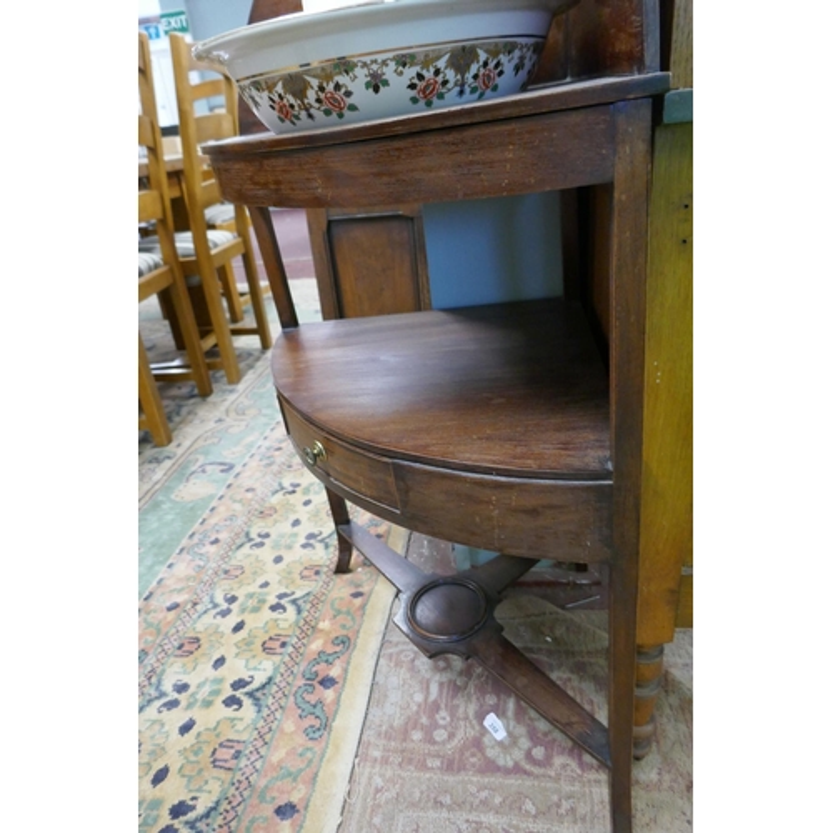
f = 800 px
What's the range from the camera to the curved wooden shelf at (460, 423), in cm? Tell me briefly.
From the lens, the curved wooden shelf at (460, 423) is about 92 cm away.
